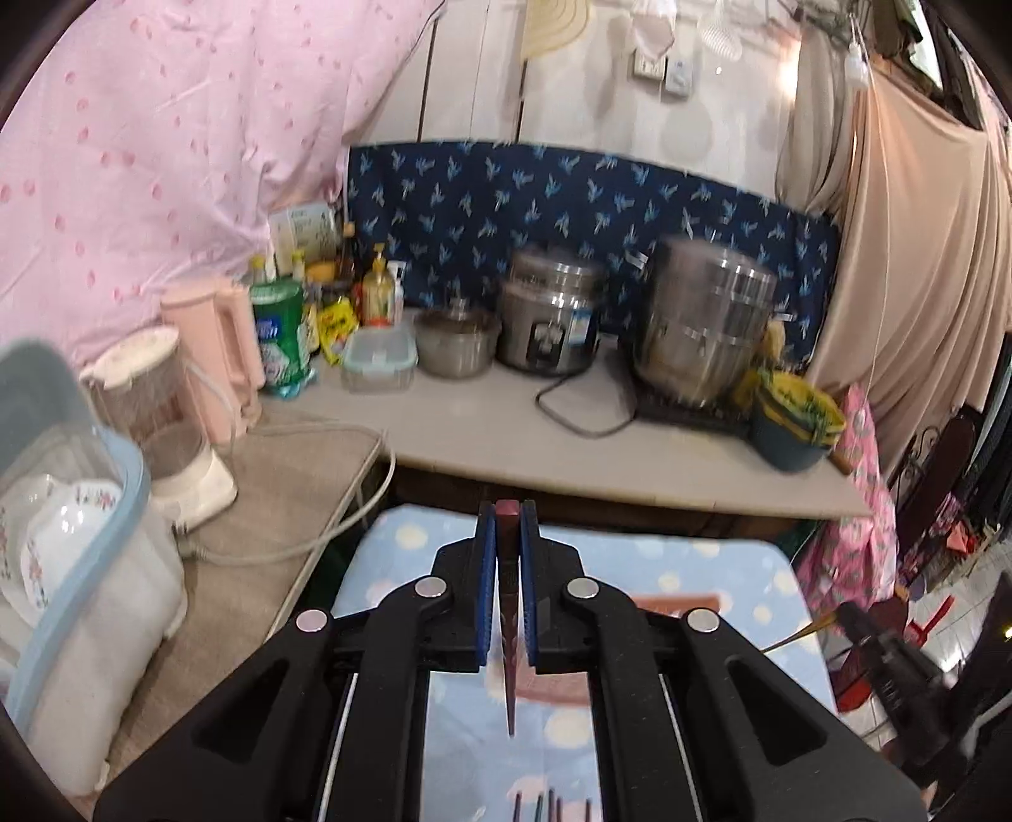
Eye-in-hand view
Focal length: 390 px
Versus the rice cooker, is the pink kettle closer or farther in camera depth?

Closer.

Is the width of the small pot seen at column 456, row 339 greater than 10cm?

Yes.

Which way across the photo must the pink kettle be dragged so that it reaches the small pot seen at column 456, row 339? Answer right or left.

Right.

Relative to the rice cooker, tell me if the steel steamer pot seen at column 706, row 323 is right or left in the image.

Right.

The pink kettle stays put while the small pot seen at column 456, row 339 is moved to it. Is that move closer to the camera or farther from the camera?

Closer.

